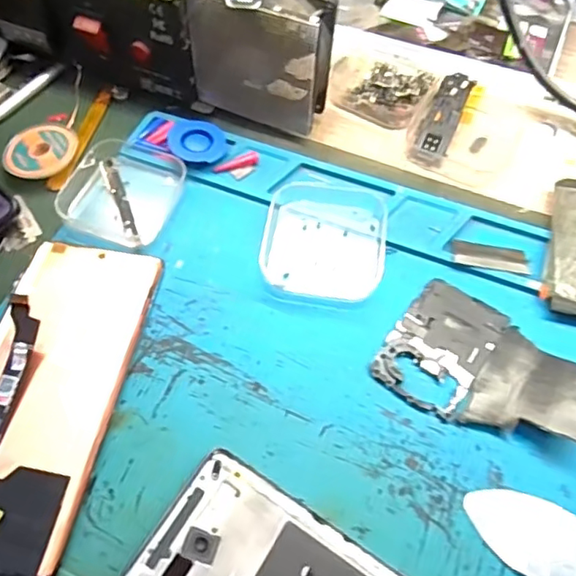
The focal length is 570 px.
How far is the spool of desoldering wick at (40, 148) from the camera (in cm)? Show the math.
Edges: (3, 152), (76, 152)
Real size ≈ 4.5 cm
Size in the image = 76 − 3 = 73 px
Distance = focal length × real size ÷ size in the image = 570 × 4.5 ÷ 73 = 35.1 cm
